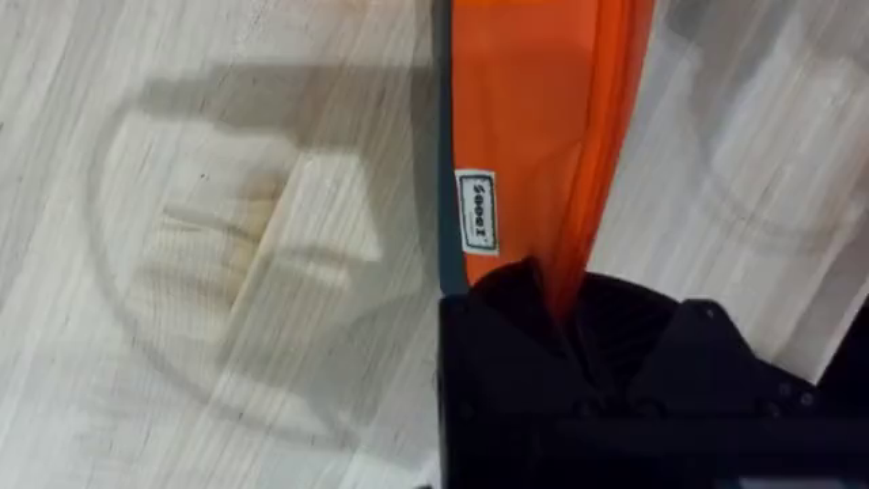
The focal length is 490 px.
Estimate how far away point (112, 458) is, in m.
0.249
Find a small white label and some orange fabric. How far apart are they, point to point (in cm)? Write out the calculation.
Small white label: at (474, 211), depth ~ 20.6 cm
Orange fabric: at (523, 136), depth ~ 18.8 cm
Gap in the image plane ~ 3.2 cm
Depth gap = 20.6 - 18.8 = 1.8 cm
Total distance = sqrt(gap in the image plane**2 + depth gap**2) = sqrt(3.2**2 + 1.8**2) = 3.7 cm
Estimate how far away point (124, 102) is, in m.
0.222
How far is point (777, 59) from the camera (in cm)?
28.0
